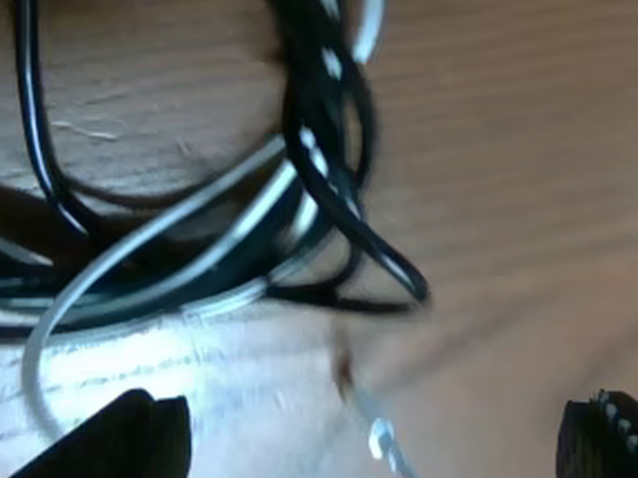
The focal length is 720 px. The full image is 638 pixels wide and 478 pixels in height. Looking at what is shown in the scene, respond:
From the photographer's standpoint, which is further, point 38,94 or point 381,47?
point 381,47

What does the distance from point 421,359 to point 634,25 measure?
0.114 metres

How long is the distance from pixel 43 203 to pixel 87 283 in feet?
0.067

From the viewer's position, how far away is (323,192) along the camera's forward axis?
0.545ft

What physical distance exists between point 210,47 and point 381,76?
0.043 metres

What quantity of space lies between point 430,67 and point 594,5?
2.04 inches

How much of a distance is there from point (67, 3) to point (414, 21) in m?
0.080

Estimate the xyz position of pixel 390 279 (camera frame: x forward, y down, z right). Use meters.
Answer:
(0.201, 0.011, 0.020)

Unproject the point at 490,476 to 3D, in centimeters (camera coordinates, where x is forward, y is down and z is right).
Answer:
(24.0, 7.8, 5.7)

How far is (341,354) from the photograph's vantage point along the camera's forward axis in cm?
20.5

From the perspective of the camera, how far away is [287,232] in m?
0.177

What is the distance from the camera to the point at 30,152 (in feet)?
0.517

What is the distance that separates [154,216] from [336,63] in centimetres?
5.6

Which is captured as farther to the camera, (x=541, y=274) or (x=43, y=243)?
(x=541, y=274)

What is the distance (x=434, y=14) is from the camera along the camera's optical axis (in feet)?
0.578

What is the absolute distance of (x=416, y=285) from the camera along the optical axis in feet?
0.650

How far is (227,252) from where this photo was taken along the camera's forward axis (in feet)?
0.563

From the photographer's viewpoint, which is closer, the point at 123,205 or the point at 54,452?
the point at 54,452

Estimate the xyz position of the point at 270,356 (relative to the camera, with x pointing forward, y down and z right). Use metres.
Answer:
(0.198, 0.031, -0.013)

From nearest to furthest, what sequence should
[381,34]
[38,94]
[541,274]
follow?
[38,94] < [381,34] < [541,274]

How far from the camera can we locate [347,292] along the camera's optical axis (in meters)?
0.198

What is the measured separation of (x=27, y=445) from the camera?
0.187 meters

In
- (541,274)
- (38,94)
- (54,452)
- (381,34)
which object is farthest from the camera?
(541,274)
